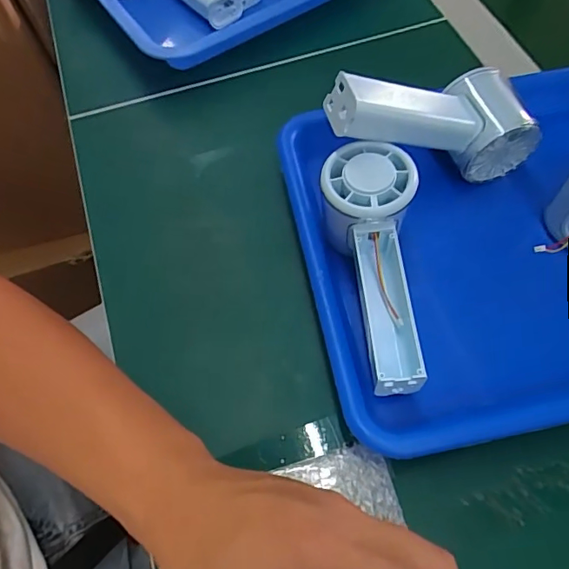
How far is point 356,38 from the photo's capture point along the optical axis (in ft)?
1.470

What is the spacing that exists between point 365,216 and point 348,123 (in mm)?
54

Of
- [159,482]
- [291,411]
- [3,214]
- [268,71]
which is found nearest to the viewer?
[159,482]

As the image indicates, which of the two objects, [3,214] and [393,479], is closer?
[393,479]

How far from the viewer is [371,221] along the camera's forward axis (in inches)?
11.47

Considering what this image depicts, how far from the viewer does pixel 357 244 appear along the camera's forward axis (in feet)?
1.004

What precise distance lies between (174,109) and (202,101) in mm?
26

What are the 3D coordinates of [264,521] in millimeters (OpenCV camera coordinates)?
(-8, 97, 201)

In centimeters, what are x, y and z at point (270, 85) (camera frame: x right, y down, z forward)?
(-1.2, -17.7, 43.7)

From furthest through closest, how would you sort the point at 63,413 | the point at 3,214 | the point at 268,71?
the point at 3,214, the point at 268,71, the point at 63,413

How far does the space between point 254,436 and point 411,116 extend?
0.695 feet

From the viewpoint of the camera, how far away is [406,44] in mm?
465

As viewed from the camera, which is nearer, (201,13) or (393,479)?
(393,479)

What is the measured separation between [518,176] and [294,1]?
0.247 meters

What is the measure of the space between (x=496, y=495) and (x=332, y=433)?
9.4cm

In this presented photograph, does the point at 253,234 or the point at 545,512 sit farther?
the point at 253,234

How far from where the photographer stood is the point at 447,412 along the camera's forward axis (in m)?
0.277

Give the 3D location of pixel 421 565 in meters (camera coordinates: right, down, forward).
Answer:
(0.053, 0.109, 0.190)

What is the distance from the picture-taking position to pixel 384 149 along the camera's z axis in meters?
0.307

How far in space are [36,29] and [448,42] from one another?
39.5 cm

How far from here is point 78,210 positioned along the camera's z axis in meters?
0.734

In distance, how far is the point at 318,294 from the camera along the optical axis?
29.9 cm

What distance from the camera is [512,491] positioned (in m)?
0.268
